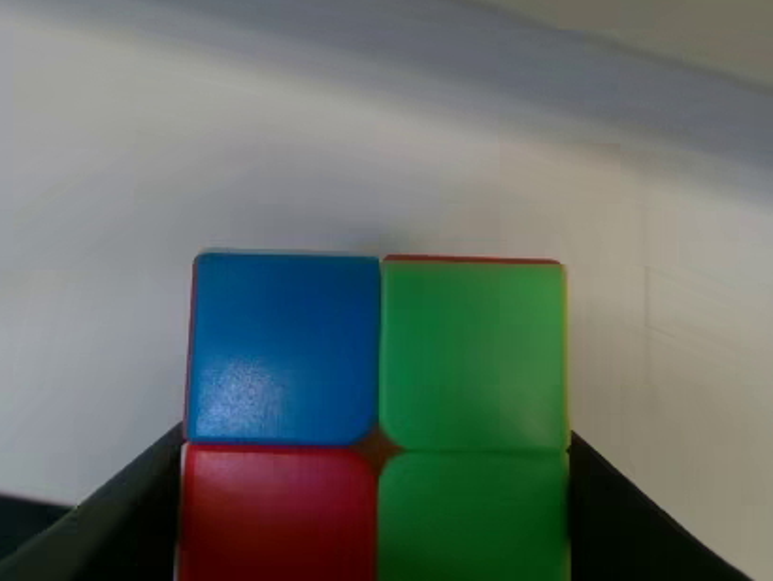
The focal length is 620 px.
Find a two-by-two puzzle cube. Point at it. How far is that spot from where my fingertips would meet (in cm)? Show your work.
Where the fingertips would meet: at (377, 437), depth ≈ 9.9 cm
Two-by-two puzzle cube: at (376, 468), depth ≈ 7.6 cm
Ahead = object depth − fingertip depth = 7.6 − 9.9 = -2.3 cm
Right of the fingertips ≈ 0.0 cm
Down from the fingertips ≈ -0.3 cm
Straight-line distance = √(ahead² + right² + down²) = √((-2.3)² + 0.0² + (-0.3)²) = 2.3 cm
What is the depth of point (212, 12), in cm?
21.7
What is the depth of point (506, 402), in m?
0.078
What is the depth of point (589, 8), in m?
0.233
